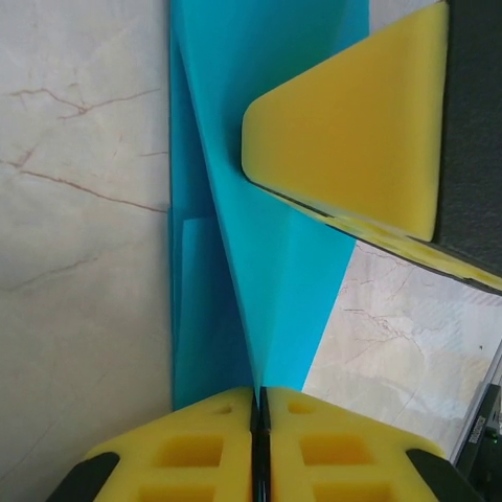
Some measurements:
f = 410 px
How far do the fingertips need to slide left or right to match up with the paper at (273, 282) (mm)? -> 4 mm to the right, approximately.
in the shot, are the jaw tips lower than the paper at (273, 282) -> Yes.
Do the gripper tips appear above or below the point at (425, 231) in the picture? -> The gripper tips appear below the point at (425, 231) in the picture.
